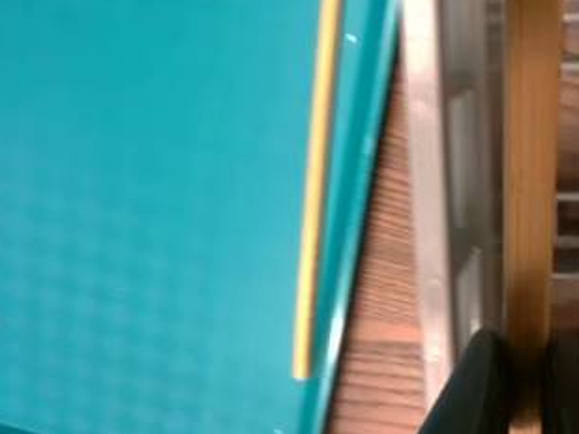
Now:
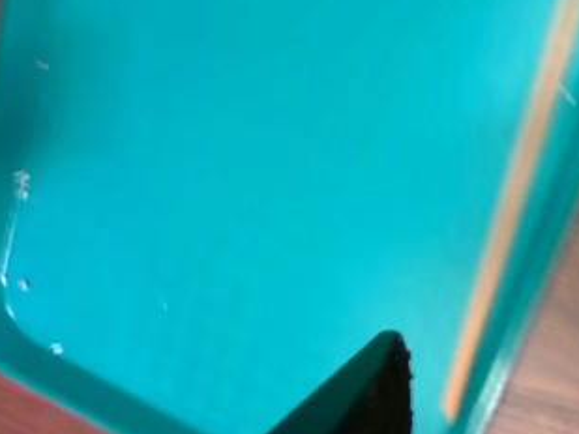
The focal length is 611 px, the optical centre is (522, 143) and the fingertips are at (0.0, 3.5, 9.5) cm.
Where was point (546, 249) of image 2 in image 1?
[351, 197]
